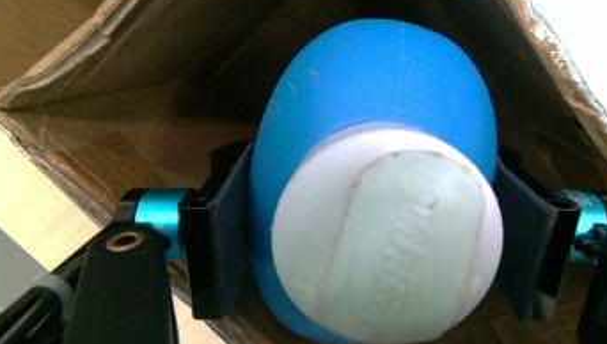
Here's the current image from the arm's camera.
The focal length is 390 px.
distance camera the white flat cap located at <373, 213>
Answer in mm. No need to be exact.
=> 62 millimetres
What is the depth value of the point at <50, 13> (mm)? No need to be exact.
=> 127 millimetres
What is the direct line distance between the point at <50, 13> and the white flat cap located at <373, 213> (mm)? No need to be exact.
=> 127 millimetres
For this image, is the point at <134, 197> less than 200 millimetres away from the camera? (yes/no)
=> yes
